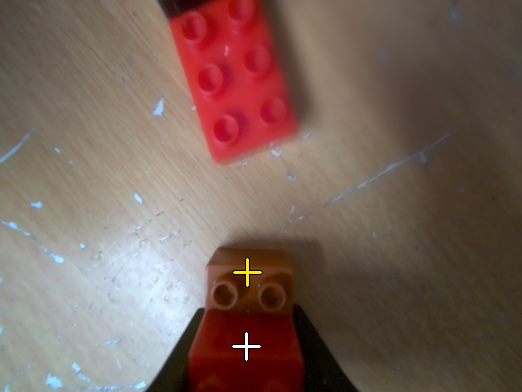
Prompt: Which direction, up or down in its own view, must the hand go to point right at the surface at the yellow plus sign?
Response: up

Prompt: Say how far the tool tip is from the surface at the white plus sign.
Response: 1.2 in

